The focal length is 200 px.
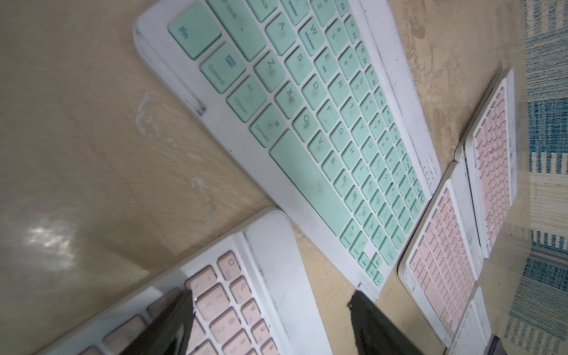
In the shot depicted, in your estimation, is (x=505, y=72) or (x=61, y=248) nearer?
(x=61, y=248)

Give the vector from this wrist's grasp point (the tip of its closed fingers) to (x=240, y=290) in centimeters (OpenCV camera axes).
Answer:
(-1.9, 0.9, 1.2)

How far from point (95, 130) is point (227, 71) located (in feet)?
0.17

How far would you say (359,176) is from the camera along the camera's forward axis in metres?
0.14

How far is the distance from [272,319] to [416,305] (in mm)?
206

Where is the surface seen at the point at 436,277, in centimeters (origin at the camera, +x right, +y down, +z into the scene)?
(19.3, 11.8, 23.9)

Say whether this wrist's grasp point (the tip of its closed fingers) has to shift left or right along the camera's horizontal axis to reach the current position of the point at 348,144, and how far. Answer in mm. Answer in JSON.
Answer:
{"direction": "right", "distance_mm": 47}

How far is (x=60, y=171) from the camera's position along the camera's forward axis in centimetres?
6.7

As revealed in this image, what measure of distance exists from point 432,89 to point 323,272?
0.17m

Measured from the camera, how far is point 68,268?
72 mm

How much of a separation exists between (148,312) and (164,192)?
5.0 cm

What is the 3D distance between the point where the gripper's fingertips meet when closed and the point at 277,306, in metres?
0.04

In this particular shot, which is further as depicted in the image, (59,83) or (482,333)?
(482,333)

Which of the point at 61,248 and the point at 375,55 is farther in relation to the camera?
the point at 375,55

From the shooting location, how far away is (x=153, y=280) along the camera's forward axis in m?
0.09

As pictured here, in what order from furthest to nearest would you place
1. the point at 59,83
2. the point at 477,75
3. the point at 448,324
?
the point at 448,324 > the point at 477,75 > the point at 59,83

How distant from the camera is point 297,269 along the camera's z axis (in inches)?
4.94

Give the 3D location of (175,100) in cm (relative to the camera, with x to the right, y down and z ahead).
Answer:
(-4.0, -2.7, 7.9)

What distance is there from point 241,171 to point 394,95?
124 mm

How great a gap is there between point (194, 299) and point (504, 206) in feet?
1.55

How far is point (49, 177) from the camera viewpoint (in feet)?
0.22

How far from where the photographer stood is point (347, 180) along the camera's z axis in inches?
5.29

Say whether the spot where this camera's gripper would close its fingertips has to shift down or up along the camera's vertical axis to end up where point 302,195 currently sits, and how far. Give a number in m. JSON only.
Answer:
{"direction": "up", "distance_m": 0.038}

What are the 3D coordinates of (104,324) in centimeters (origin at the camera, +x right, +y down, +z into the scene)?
(-6.9, 5.8, 8.0)

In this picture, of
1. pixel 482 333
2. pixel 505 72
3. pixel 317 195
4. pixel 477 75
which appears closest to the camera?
pixel 317 195

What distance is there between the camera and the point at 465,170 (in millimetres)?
220

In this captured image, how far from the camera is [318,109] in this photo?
0.371ft
